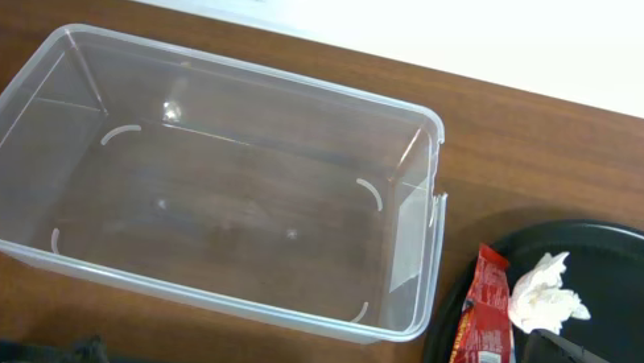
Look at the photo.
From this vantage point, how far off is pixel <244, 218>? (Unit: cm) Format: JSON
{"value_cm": 38.5}
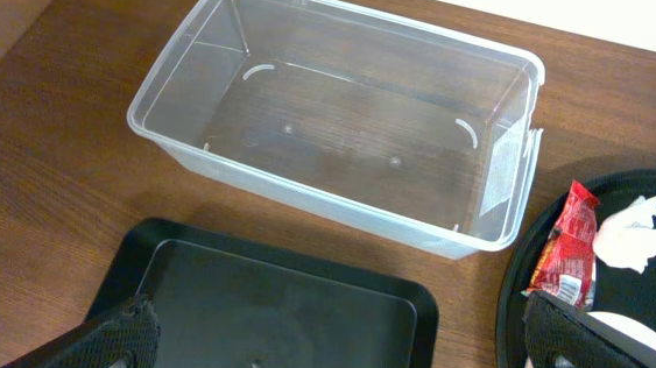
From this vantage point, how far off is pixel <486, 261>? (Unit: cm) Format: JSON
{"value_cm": 34.9}
